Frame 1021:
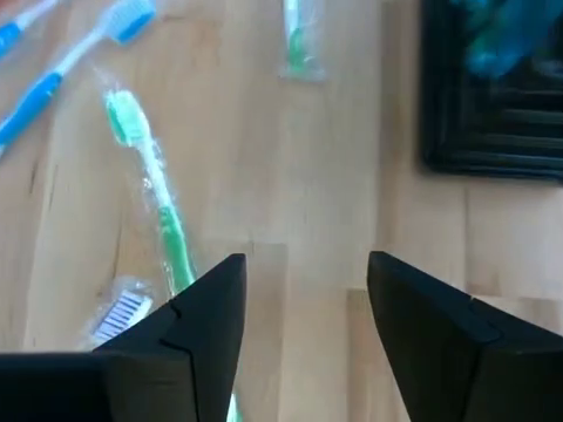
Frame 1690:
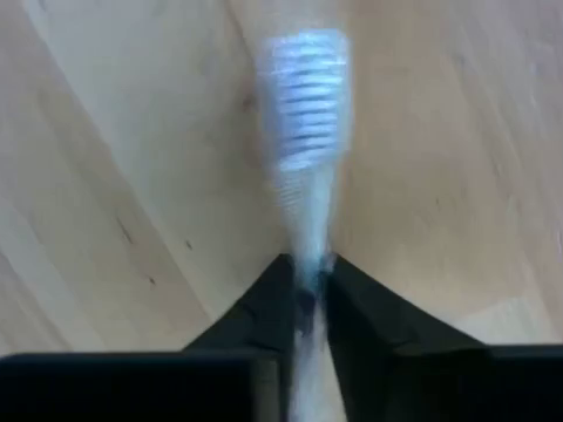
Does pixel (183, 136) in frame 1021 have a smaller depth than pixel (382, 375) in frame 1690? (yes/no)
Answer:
no
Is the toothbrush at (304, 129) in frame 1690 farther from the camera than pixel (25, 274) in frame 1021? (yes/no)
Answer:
no
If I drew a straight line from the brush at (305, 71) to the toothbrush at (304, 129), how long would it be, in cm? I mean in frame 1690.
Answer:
1.3cm
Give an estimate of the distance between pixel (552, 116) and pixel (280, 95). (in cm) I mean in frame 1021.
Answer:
13.0cm
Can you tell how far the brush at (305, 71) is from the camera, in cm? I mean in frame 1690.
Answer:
8.3cm
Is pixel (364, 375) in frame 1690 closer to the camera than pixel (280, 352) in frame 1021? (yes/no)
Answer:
yes
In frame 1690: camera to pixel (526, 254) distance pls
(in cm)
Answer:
9.8cm
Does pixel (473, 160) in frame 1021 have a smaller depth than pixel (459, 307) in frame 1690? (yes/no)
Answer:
no
